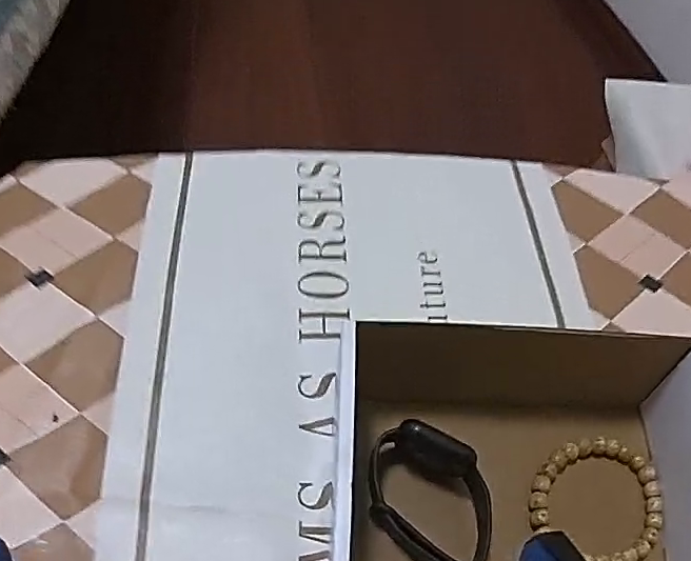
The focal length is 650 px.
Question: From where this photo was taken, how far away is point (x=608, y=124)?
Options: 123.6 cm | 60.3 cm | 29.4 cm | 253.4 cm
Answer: 123.6 cm

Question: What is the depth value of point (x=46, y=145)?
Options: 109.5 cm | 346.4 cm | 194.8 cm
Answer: 109.5 cm

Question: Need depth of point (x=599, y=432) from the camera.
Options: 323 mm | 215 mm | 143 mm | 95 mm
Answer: 323 mm

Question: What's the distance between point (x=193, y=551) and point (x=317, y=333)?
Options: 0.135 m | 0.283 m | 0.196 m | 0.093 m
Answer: 0.135 m

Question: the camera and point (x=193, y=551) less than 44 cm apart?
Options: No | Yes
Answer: Yes

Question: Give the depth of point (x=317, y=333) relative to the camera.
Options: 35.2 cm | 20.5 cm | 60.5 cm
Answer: 35.2 cm

